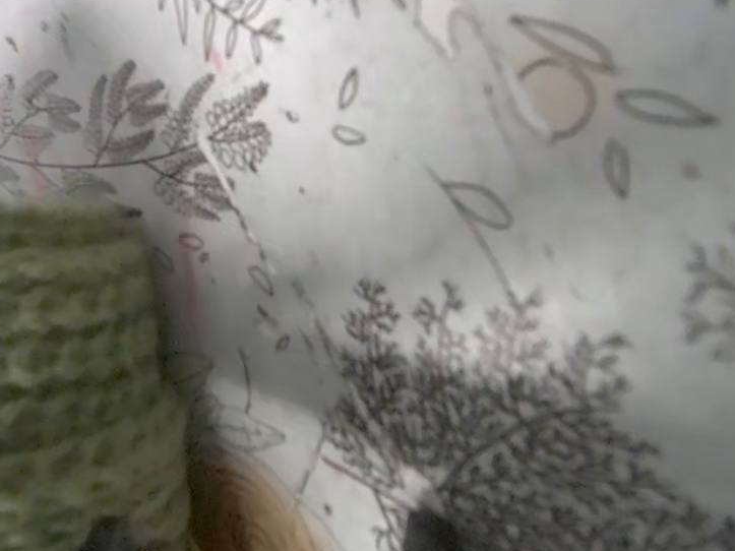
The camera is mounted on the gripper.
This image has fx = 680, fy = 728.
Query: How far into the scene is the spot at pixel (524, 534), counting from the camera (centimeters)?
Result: 9.2 cm
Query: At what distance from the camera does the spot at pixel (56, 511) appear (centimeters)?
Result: 9.8 cm
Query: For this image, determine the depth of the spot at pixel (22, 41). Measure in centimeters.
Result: 12.2 cm
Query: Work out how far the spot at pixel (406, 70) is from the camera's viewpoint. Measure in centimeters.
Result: 7.6 cm
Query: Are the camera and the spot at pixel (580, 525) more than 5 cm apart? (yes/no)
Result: yes
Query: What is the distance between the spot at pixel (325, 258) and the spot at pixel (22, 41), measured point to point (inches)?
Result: 3.1 in
